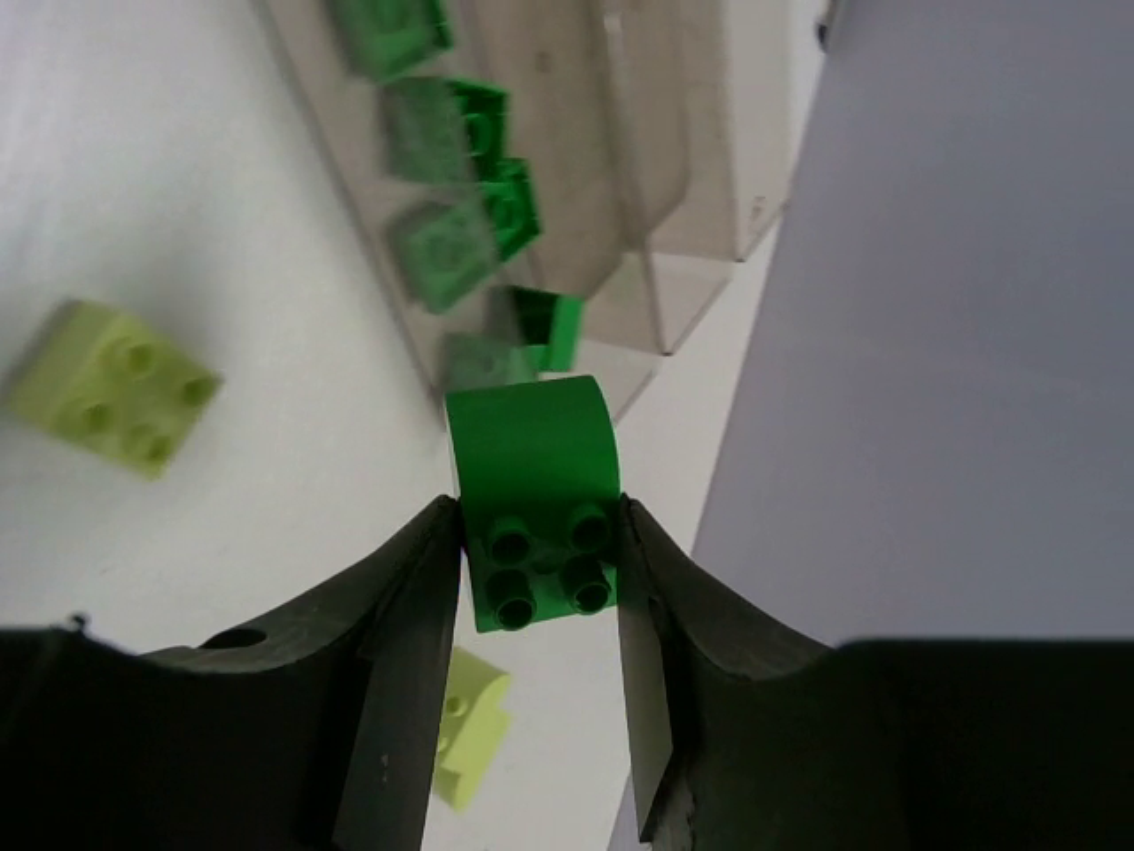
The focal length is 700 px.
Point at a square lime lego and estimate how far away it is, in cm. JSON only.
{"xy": [108, 385], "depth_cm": 15.7}
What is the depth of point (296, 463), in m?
0.230
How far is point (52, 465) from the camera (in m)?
0.169
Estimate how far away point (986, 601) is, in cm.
47.8
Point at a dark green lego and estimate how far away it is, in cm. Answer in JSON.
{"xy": [534, 444], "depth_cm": 13.2}
